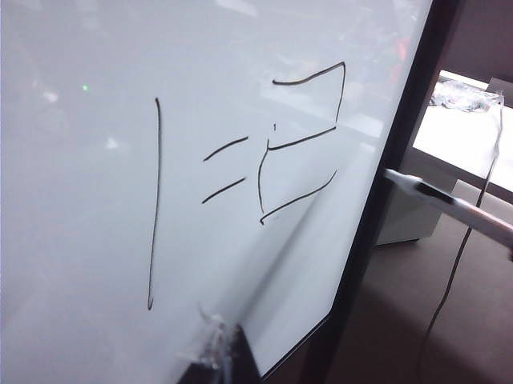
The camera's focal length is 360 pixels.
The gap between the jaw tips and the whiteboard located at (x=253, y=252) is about 18cm.
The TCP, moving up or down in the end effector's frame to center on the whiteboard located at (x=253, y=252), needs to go 9cm down.
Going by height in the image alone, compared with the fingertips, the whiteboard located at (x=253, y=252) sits higher.
